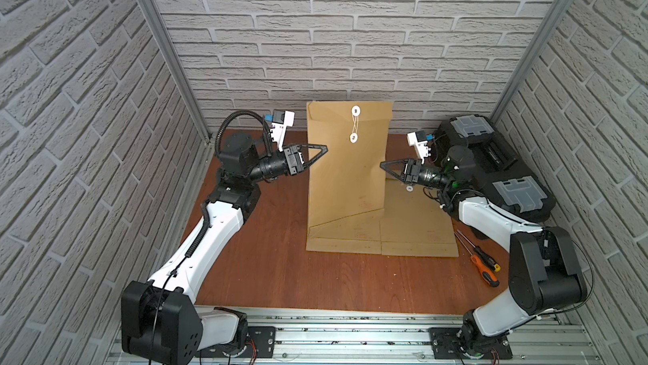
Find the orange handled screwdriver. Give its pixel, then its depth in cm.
(492, 281), 84.1 cm
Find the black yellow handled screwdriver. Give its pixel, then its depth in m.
(478, 249), 0.910 m
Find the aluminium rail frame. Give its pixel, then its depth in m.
(303, 355), 0.742 m
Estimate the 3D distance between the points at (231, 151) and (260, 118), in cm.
10.4
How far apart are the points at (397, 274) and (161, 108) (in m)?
0.91
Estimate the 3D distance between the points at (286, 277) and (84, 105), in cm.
66.0
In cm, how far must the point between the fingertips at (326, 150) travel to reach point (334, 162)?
3.5
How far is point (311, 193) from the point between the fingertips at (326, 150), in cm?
10.8
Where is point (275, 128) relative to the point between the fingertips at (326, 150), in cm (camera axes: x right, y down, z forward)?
-11.2, -4.7, -3.3
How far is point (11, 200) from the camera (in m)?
0.50
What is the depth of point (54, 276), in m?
0.58
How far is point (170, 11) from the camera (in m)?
0.88
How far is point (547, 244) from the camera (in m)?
0.51
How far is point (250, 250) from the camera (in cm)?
91.5
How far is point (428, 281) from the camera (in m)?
0.86
